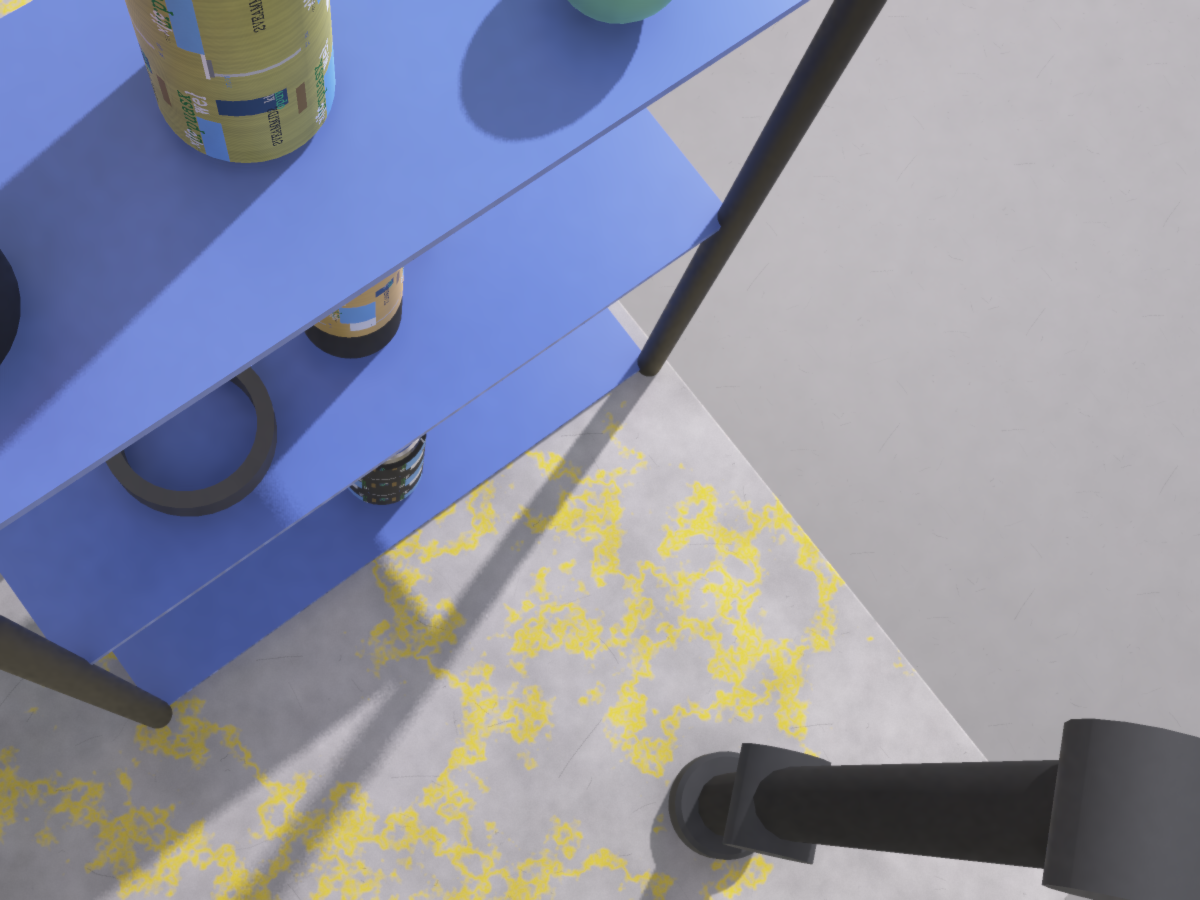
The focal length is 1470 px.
Of the point at x=283, y=608 and the point at x=493, y=261, the one nearer the lens is the point at x=493, y=261.
Along the camera's viewing axis, the point at x=770, y=883 is 1122 mm out.
In this image, the depth of the point at x=395, y=477 is roughly 1053 mm.
The point at x=715, y=774 lies at roughly 1101 mm from the camera.
The camera sees the point at x=141, y=158 at a depth of 553 mm.
The depth of the point at x=811, y=16 is 2015 mm.
